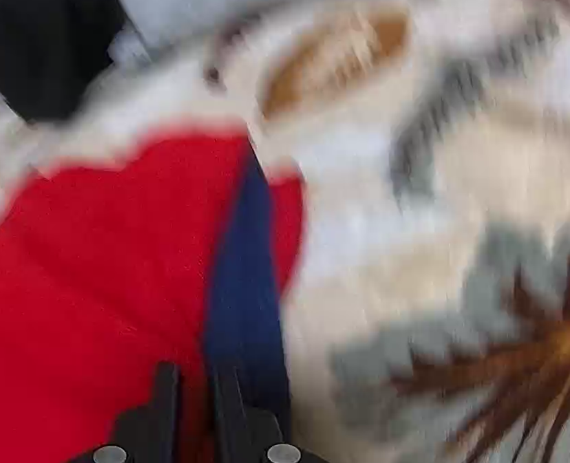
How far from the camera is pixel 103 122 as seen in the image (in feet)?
1.287

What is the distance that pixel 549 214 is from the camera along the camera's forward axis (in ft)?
0.564

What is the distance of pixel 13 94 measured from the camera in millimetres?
461

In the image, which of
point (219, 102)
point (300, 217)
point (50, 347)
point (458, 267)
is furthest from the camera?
point (219, 102)

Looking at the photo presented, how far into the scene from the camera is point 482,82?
0.239 metres

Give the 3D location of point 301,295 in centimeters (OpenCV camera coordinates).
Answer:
(0.8, 2.9, 19.1)

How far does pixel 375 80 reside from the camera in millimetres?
289

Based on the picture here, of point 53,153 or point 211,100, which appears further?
point 53,153

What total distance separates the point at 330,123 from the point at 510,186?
126 mm

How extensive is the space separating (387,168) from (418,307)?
89 mm

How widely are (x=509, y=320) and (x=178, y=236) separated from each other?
133mm

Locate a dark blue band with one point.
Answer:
[246,266]

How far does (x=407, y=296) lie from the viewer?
0.172 m

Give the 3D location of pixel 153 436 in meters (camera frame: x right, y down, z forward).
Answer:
(-0.026, 0.042, 0.076)

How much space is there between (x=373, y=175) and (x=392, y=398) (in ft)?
0.404

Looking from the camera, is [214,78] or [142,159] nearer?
[142,159]

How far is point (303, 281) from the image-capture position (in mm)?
195

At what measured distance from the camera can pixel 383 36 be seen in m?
0.319
